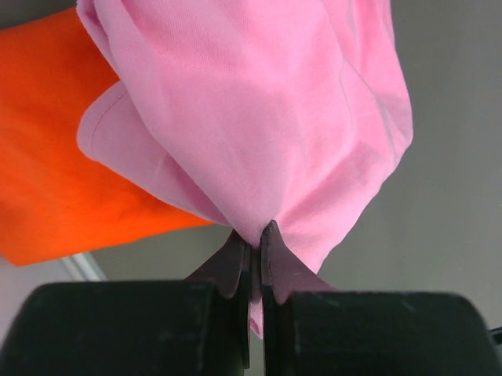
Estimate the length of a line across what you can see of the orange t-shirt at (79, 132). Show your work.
True span: about 18.3 cm
Edge pixels: (53, 15), (106, 245)
Span in pixels = sqrt((106 - 53)^2 + (245 - 15)^2) = 236 px
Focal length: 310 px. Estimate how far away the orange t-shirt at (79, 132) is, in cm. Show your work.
Distance = focal length * true span / span in pixels = 310 * 18.3 / 236 = 24.0 cm
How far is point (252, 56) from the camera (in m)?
0.14
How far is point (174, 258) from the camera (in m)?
0.34
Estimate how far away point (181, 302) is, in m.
0.03
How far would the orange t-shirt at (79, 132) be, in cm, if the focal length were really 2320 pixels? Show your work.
Distance = focal length * true span / span in pixels = 2320 * 18.3 / 236 = 179.9 cm
